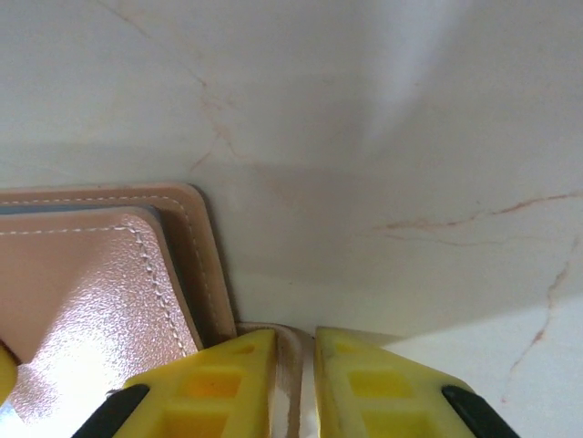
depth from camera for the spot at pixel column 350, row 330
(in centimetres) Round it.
The spot at pixel column 350, row 330 sits about 9 centimetres away.
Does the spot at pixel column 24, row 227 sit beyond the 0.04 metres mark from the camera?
yes
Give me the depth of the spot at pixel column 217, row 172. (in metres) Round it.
About 0.07 metres from the camera.
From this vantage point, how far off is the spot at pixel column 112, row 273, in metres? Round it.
0.08 metres or so.
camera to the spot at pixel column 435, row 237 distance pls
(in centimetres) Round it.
Roughly 7 centimetres from the viewpoint.
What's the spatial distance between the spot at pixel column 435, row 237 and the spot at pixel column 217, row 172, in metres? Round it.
0.05 metres
